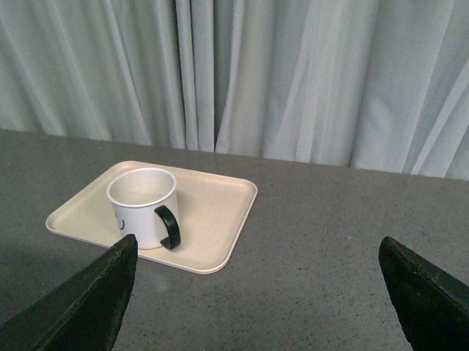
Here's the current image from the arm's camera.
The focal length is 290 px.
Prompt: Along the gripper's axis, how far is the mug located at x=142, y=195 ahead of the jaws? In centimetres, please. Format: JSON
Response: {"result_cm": 30.7}

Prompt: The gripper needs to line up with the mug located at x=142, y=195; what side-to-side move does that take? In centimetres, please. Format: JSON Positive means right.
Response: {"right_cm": -15.4}

